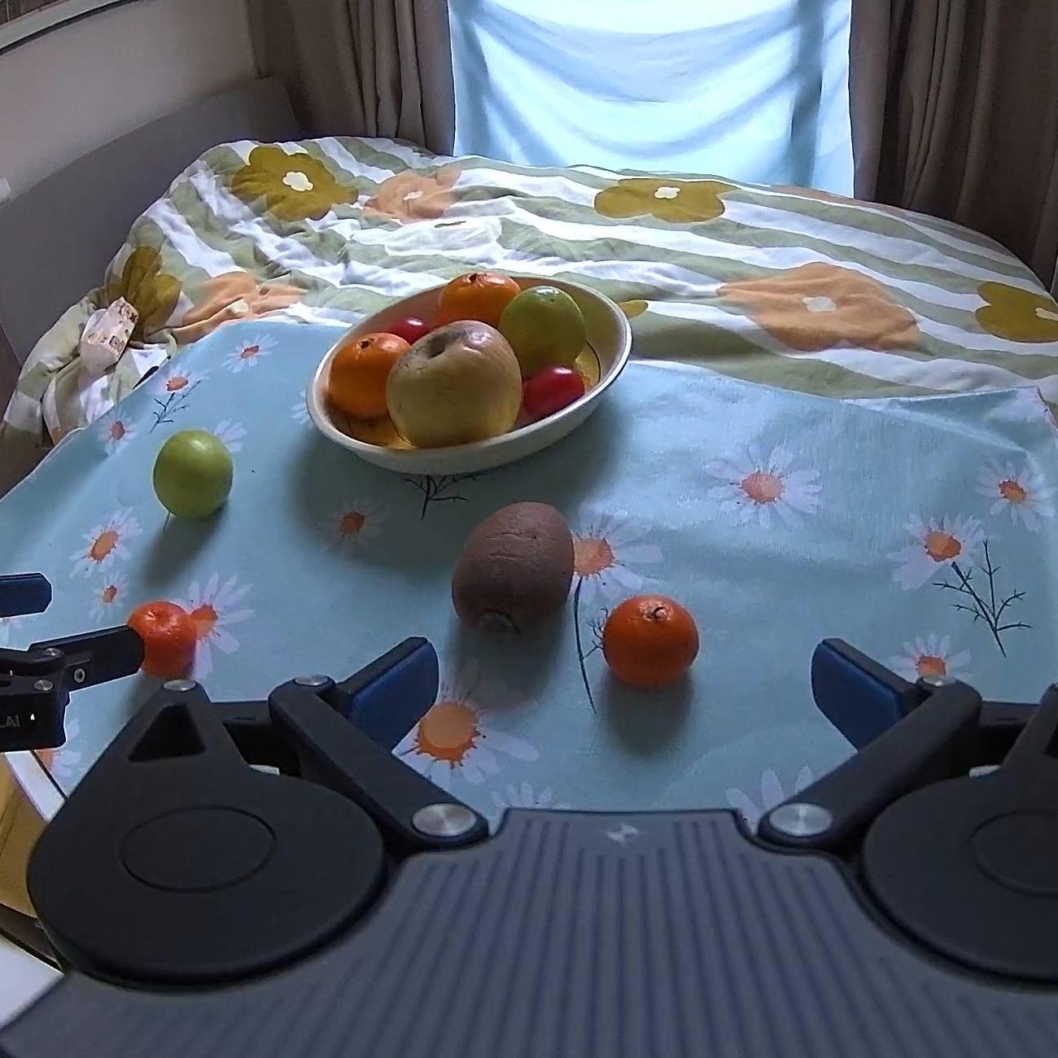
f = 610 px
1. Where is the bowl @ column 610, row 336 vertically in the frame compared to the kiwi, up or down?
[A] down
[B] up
[B]
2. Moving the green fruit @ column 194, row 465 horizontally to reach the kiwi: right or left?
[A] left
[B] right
[B]
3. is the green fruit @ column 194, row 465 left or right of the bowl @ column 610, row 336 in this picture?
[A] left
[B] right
[A]
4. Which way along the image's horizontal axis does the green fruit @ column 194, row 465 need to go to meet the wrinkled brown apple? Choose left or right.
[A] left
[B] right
[B]
